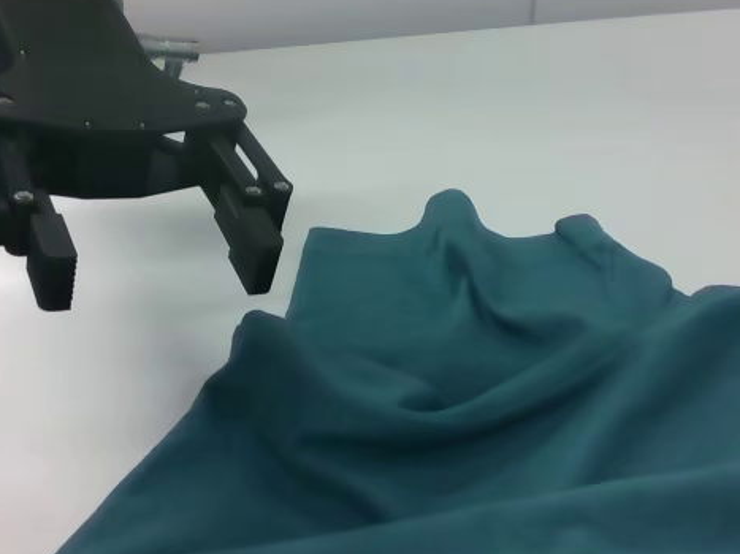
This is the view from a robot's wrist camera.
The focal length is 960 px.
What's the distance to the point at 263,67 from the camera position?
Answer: It's about 694 mm away.
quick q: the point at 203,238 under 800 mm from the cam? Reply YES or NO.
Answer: YES
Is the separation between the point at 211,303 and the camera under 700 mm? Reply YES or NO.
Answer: YES
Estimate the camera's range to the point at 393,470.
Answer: The point at 393,470 sits about 318 mm away.
